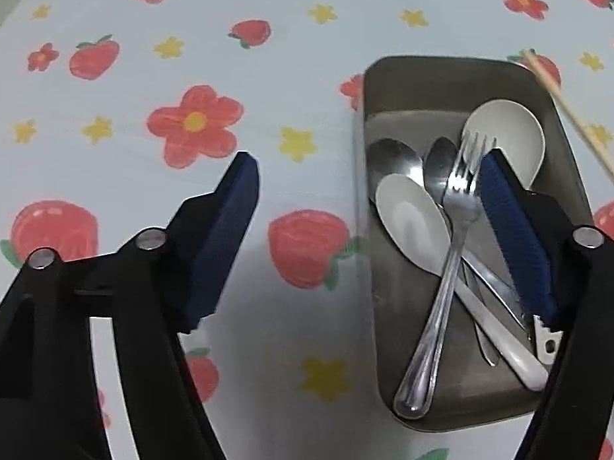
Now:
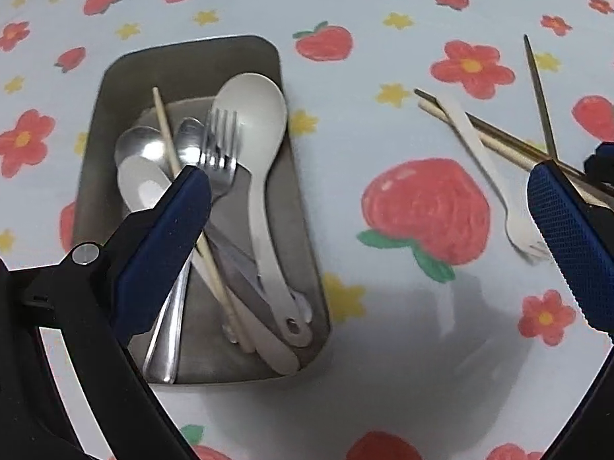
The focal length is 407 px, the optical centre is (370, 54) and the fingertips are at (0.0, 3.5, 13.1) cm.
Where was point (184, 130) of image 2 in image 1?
[437, 149]
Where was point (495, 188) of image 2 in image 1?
out of view
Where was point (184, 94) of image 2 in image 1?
[421, 105]
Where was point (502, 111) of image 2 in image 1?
out of view
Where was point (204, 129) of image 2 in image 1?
[457, 151]
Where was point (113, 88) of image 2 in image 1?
[367, 93]
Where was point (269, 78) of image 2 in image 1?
[528, 109]
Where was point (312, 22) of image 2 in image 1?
[521, 47]
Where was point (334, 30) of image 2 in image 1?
[542, 60]
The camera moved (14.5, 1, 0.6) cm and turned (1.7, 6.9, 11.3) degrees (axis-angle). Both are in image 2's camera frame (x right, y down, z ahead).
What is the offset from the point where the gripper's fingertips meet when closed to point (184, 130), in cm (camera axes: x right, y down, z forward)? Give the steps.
In image 1: (437, 149)
Lens distortion: too large to triangulate
Depth ≈ 24.1 cm
Right of the camera ≈ -12.0 cm
Down from the camera ≈ 4.9 cm
Offset = (right, down, depth) - fingertips = (-12.0, 4.9, 24.1) - (0.0, 3.5, 13.1) = (-12.0, 1.4, 11.0) cm
Between the fingers? no
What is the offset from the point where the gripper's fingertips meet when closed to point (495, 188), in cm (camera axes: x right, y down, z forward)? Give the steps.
In image 1: out of view, so can't triangulate
Depth ≈ 24.4 cm
Right of the camera ≈ 8.1 cm
Down from the camera ≈ 8.7 cm
Offset = (right, down, depth) - fingertips = (8.1, 8.7, 24.4) - (0.0, 3.5, 13.1) = (8.1, 5.2, 11.3) cm
Between the fingers? no
